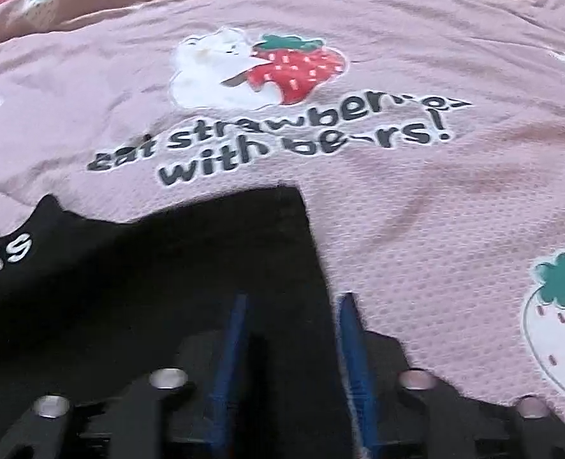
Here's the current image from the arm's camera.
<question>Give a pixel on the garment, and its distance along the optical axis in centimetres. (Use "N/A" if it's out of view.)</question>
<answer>(39, 299), 15 centimeters</answer>
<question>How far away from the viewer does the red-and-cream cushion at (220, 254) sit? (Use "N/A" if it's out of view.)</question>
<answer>N/A</answer>
